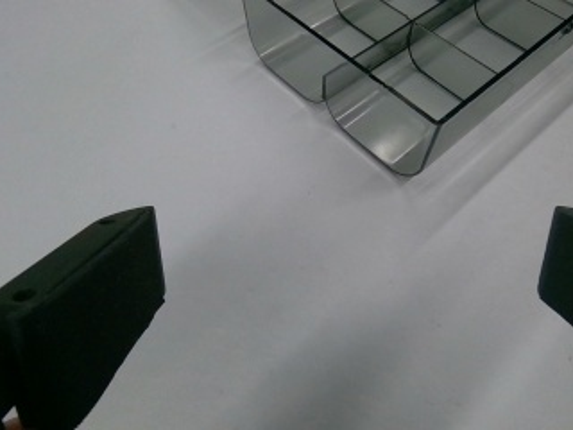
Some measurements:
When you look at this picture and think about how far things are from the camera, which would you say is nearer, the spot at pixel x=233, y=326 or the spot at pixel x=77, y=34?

the spot at pixel x=233, y=326

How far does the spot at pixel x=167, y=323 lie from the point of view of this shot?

15 cm

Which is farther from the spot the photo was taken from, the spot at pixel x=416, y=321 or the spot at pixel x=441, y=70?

the spot at pixel x=441, y=70

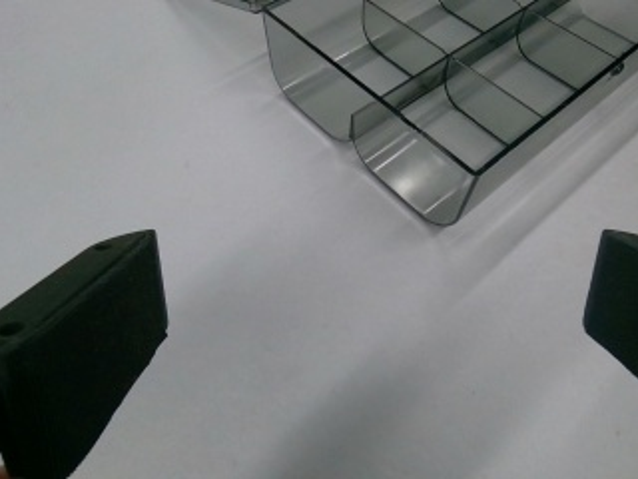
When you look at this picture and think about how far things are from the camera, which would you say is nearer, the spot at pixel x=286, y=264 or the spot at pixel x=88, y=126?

the spot at pixel x=286, y=264

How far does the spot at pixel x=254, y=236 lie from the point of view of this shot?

18 cm

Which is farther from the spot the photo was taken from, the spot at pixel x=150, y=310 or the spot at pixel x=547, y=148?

the spot at pixel x=547, y=148

